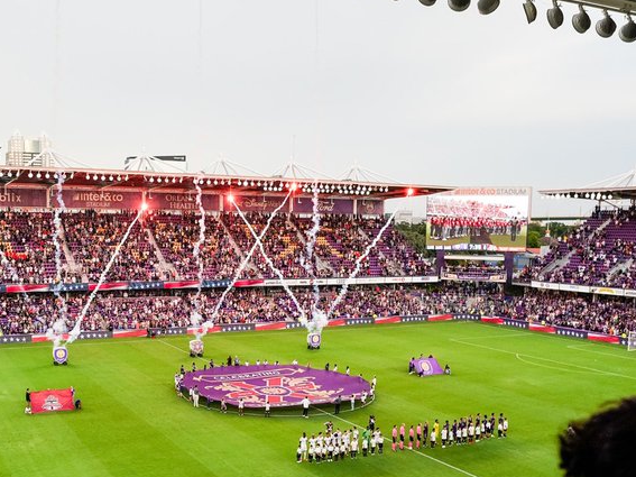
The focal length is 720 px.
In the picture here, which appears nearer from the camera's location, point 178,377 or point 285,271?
point 178,377

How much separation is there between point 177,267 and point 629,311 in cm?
3712

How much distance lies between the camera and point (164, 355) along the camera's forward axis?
44.7 metres

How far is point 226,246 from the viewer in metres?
66.4

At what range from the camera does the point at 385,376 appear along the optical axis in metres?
40.4

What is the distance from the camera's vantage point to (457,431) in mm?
28290

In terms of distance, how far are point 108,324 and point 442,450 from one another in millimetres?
32428

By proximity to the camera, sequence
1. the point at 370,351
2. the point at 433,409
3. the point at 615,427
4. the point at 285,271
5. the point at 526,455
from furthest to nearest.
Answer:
1. the point at 285,271
2. the point at 370,351
3. the point at 433,409
4. the point at 526,455
5. the point at 615,427

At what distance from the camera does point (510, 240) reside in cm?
7724

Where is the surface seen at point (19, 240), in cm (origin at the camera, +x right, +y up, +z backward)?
(-2430, -13, -5699)

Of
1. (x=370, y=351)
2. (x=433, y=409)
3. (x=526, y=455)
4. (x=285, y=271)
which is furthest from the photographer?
(x=285, y=271)

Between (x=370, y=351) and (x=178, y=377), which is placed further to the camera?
(x=370, y=351)

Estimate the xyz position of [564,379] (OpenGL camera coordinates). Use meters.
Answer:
(13.61, -7.96, -41.47)

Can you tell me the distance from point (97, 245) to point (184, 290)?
8340mm

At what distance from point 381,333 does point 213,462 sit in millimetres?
34069

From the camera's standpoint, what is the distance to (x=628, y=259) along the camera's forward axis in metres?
66.3

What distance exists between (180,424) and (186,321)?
27.3 metres

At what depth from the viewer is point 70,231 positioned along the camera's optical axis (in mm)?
60583

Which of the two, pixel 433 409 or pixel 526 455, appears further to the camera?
pixel 433 409

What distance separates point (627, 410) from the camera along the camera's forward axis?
7.10 feet

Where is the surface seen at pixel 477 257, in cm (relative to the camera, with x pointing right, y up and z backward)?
(1641, -220, -7822)

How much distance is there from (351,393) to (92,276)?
3011cm

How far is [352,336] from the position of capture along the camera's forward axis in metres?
55.4
